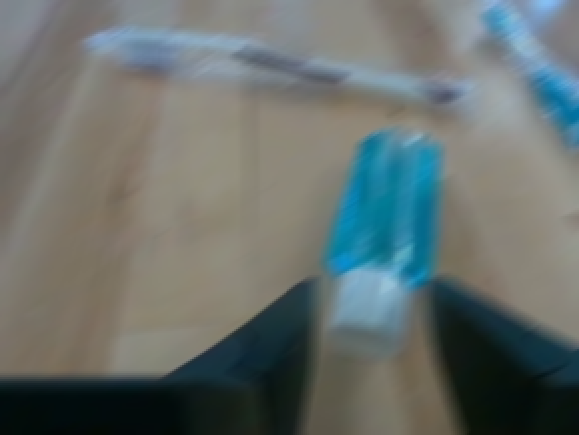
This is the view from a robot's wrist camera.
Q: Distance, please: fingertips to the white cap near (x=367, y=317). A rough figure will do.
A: about 8 millimetres
